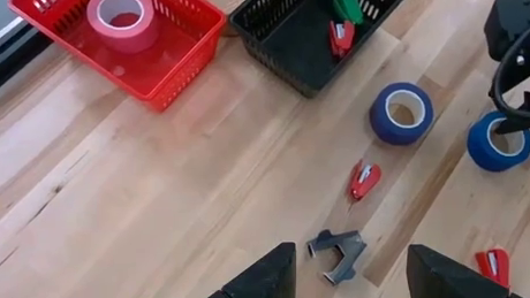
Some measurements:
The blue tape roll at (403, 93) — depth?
41 centimeters

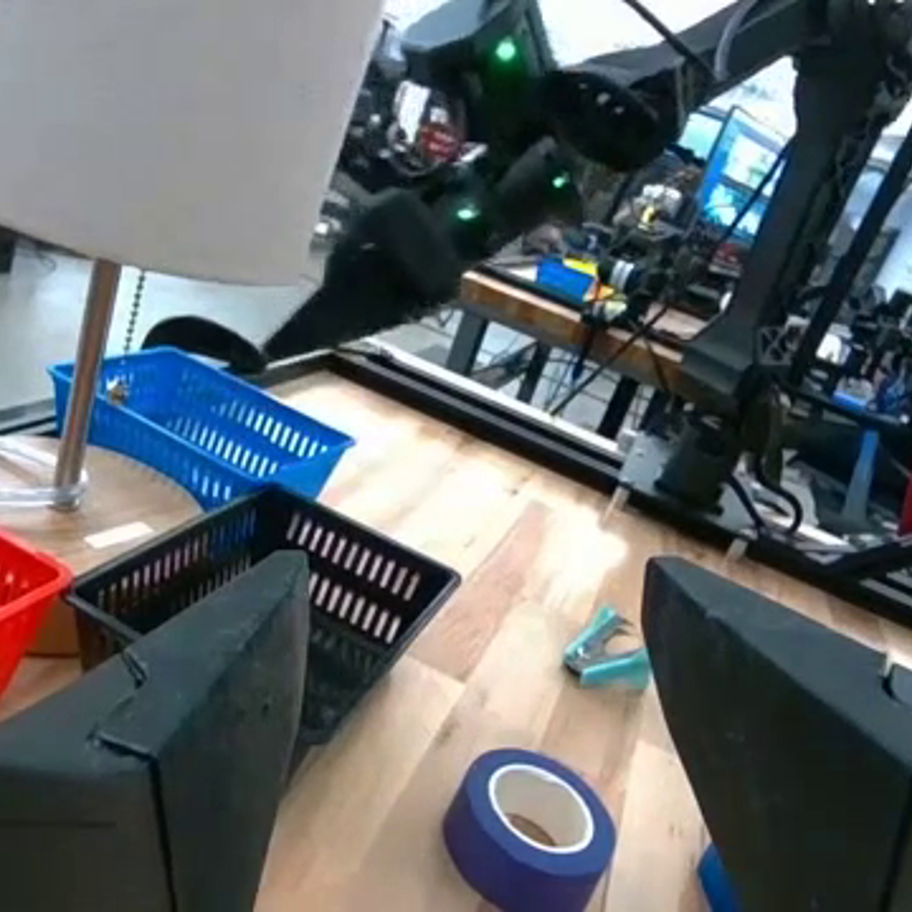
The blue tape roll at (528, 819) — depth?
33 centimeters

